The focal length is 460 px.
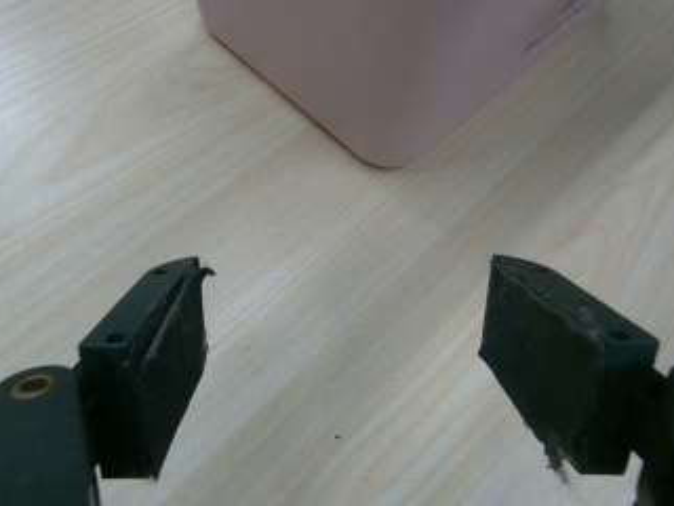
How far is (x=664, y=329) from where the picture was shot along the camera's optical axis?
0.613 feet

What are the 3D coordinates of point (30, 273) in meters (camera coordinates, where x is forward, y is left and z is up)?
(0.169, 0.118, -0.008)

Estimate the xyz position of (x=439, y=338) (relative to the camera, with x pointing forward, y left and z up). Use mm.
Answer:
(175, -38, -32)

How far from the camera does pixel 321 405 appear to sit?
0.521 feet

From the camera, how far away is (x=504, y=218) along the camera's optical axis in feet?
0.666

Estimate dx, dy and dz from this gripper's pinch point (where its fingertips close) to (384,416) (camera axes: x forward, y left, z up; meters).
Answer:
(0.046, -0.014, -0.049)

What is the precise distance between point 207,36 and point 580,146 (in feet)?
0.641

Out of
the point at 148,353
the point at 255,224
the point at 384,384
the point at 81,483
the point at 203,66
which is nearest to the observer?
the point at 81,483

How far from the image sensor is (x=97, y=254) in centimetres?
17.5

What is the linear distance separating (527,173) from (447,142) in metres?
0.039

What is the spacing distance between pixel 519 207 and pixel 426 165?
44 millimetres

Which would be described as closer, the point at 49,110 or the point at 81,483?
the point at 81,483

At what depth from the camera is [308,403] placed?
15.9cm

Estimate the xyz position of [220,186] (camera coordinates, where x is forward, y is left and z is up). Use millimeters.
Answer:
(195, 51, 29)

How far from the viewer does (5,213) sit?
179 millimetres

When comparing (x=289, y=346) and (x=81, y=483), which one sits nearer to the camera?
(x=81, y=483)

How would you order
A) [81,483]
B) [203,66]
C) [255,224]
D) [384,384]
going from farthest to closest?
1. [203,66]
2. [255,224]
3. [384,384]
4. [81,483]

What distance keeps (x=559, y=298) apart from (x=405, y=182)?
13.1cm

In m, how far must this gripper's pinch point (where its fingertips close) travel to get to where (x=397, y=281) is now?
0.073

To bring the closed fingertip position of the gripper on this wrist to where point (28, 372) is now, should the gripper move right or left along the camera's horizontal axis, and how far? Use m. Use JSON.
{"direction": "left", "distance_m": 0.050}

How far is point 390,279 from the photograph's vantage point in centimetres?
18.4

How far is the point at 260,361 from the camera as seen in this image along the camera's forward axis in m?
0.163

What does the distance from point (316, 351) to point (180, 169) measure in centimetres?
9.9

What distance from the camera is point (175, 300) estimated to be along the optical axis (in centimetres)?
8.3

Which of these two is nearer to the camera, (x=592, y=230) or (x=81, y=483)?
(x=81, y=483)

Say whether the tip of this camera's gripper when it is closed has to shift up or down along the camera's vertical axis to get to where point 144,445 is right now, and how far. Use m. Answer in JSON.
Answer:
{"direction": "down", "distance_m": 0.022}
